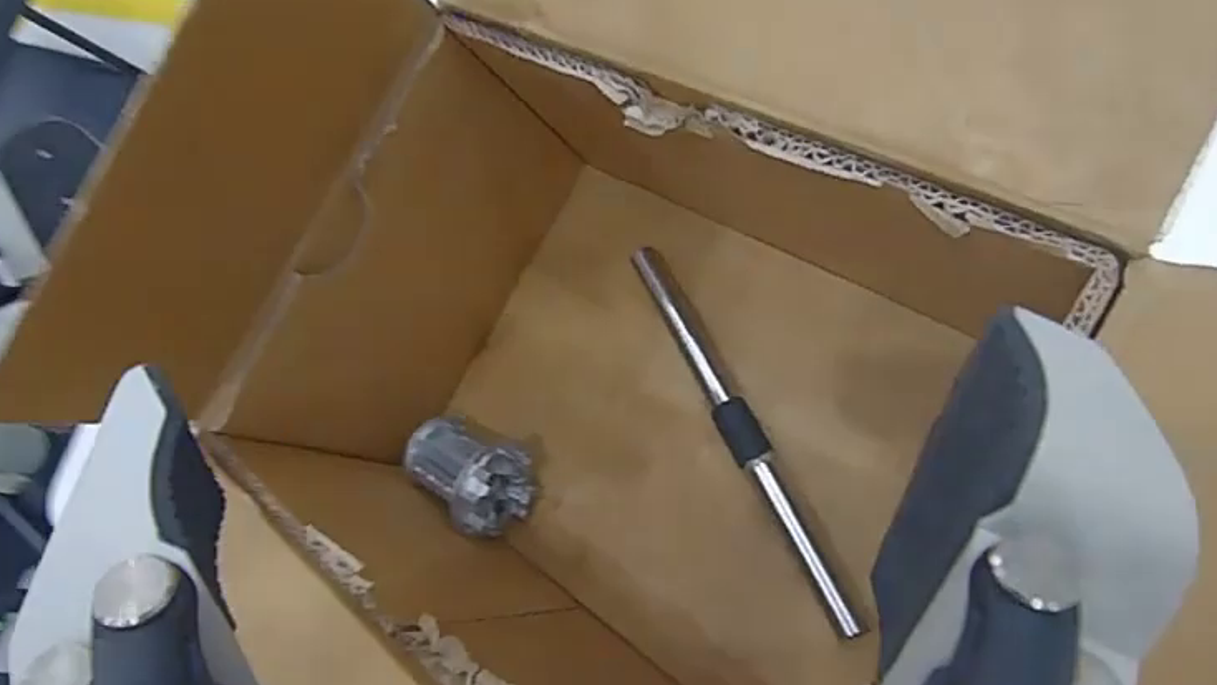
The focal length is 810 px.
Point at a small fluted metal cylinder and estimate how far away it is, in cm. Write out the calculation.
Position in the image: (473, 488)
Edge pixels: (428, 419), (521, 521)
Size in the image = √((521 - 428)² + (521 - 419)²) = 138 px
Physical size ≈ 7.4 cm
Depth = focal length · physical size / size in the image = 810 · 7.4 / 138 = 43.4 cm
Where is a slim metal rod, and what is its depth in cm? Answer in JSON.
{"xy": [743, 440], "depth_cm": 39.1}
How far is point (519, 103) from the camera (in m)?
0.44
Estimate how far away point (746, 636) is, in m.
0.38
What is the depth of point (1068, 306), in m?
0.26
